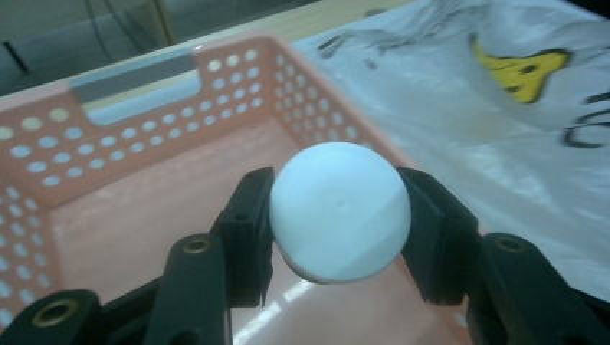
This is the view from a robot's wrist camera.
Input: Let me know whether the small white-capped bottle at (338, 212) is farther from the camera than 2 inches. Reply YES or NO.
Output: YES
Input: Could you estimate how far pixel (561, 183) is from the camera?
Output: 0.274 meters.
